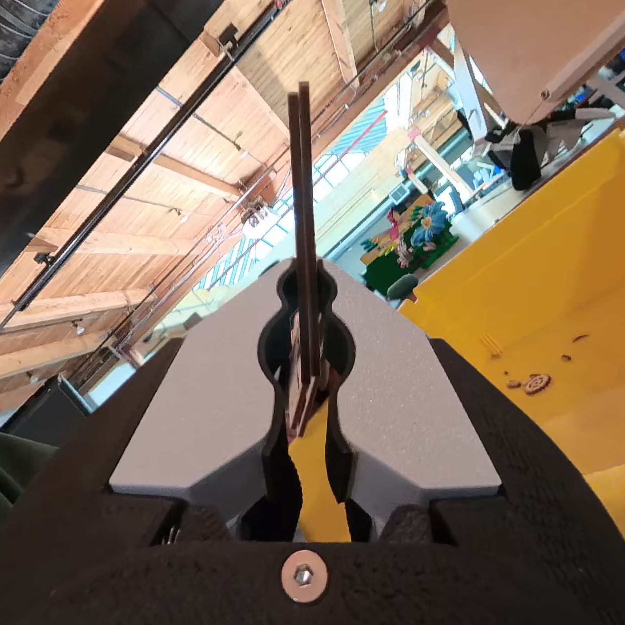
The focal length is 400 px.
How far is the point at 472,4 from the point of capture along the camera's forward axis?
0.523 metres

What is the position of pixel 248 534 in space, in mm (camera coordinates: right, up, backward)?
(-26, -90, -168)

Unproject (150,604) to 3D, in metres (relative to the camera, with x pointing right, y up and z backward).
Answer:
(-0.019, -0.034, -0.049)

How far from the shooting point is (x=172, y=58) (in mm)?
2030

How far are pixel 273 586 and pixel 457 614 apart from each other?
2.2cm

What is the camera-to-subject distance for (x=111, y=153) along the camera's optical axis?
353.1cm

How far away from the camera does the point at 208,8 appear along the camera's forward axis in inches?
77.42

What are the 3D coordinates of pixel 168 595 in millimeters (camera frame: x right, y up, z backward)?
(-17, -34, -50)

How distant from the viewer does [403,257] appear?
88.7 centimetres

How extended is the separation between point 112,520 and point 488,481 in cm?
5.8

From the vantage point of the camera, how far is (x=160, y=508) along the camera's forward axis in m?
0.063

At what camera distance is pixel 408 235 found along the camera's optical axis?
98.0 centimetres

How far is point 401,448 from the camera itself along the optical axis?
2.82 inches

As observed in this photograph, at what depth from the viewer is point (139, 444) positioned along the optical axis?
2.83 inches
